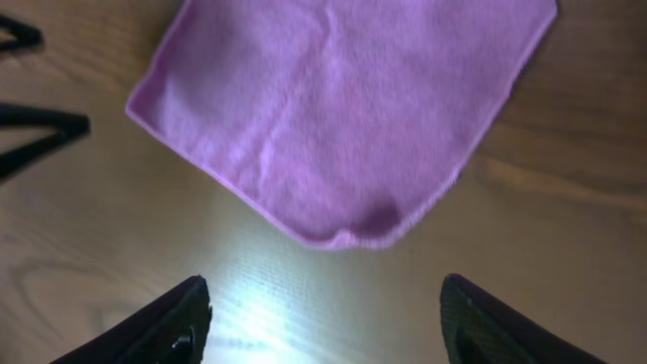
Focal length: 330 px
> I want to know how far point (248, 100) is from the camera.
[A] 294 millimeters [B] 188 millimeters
[A]
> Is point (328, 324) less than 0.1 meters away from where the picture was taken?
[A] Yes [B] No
[B]
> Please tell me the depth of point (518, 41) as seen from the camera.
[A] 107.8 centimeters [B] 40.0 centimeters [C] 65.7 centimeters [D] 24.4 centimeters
[D]
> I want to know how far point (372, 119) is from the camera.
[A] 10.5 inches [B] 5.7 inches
[A]
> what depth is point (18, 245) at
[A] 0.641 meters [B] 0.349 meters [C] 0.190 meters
[B]
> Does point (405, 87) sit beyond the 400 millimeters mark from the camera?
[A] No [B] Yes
[A]
